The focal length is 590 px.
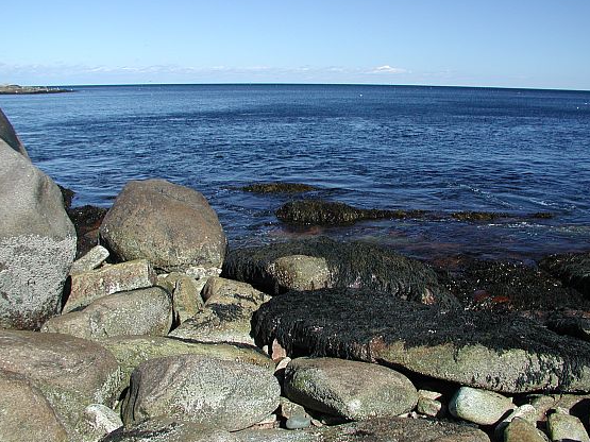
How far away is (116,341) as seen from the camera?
6565mm

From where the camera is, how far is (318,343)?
7.15 metres

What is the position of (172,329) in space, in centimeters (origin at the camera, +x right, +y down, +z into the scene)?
(-166, 148, 800)

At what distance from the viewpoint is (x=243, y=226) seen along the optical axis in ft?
50.8

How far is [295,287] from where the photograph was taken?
28.7 ft

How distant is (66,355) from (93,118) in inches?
2106

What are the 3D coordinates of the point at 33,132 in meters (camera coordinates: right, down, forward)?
(-18.01, -6.11, 40.72)

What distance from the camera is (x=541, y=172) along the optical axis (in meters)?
24.6

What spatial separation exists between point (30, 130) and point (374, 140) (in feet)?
81.0

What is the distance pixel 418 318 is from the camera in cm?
738

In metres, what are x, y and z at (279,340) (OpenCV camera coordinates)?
(-0.21, 1.54, 7.57)

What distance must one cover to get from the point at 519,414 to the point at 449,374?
0.78 meters

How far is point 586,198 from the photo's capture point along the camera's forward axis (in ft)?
63.7

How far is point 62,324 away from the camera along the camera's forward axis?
701 cm

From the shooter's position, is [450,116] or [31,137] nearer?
[31,137]

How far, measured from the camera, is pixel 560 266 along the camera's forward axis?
10733 mm

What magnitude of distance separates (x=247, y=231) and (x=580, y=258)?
25.6ft

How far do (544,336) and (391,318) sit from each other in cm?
183

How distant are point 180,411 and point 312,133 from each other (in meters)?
35.7

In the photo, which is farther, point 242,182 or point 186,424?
point 242,182

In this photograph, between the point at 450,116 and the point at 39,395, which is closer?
the point at 39,395

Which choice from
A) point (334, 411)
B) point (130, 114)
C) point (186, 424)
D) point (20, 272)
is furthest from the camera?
point (130, 114)

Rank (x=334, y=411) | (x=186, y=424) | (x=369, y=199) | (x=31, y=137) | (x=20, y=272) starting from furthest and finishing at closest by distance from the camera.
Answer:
(x=31, y=137) > (x=369, y=199) > (x=20, y=272) > (x=334, y=411) > (x=186, y=424)
